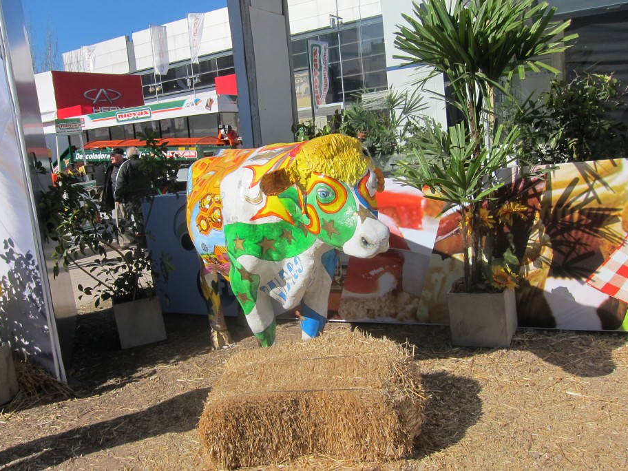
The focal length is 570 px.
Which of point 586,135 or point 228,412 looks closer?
point 228,412

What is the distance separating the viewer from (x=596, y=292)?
383 cm

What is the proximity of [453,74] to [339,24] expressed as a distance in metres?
8.44

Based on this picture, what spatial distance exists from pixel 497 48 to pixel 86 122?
1780 cm

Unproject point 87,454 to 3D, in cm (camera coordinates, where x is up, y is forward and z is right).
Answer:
(-112, 291, -116)

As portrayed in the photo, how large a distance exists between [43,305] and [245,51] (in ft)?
8.99

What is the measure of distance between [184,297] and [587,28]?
5319 millimetres

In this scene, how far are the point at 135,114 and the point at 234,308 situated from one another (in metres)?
14.6

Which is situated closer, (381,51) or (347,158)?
(347,158)

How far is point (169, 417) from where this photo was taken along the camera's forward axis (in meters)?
3.25

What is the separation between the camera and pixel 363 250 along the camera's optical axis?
2747 mm

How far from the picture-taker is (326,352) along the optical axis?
281cm

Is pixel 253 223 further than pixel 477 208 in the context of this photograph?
No

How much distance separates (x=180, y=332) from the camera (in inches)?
191

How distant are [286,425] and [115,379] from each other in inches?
74.2

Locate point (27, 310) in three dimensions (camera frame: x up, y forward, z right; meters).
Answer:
(-0.49, 3.65, -1.85)

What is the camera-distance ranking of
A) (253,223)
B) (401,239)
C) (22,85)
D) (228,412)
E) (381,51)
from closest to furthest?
(228,412) < (253,223) < (22,85) < (401,239) < (381,51)

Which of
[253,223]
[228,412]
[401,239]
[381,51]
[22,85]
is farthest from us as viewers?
[381,51]

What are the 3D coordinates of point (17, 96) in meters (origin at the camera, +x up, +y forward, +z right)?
(0.86, 3.48, -1.82)

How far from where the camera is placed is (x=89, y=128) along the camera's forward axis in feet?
62.4

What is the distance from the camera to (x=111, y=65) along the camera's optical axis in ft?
94.7

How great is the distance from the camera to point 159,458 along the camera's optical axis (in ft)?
9.13

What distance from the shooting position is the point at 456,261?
419 centimetres
